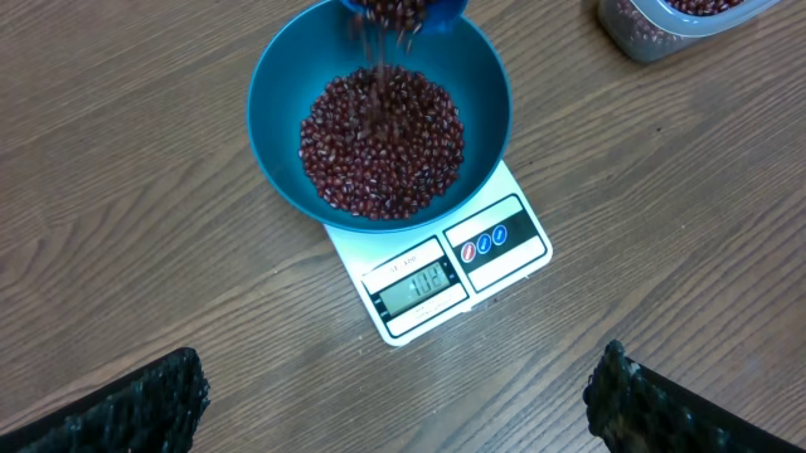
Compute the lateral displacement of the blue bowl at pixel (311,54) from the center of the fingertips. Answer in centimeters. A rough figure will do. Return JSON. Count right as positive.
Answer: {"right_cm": -7}
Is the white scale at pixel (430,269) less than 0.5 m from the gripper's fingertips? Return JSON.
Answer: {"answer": true}
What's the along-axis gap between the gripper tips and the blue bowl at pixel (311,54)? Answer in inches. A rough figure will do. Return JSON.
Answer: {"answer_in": 10}
